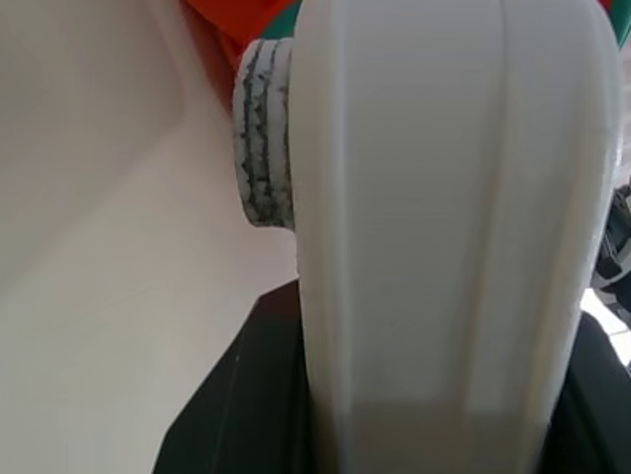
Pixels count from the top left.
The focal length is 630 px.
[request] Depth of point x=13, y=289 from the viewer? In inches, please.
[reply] 6 inches.
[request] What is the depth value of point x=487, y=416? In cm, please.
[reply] 6 centimetres.
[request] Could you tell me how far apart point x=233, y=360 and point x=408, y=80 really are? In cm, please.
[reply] 3 centimetres.
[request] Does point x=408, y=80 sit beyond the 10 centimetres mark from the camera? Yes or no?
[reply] No.
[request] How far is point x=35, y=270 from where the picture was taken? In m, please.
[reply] 0.16 metres.
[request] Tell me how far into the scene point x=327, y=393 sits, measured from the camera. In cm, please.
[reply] 6 centimetres.
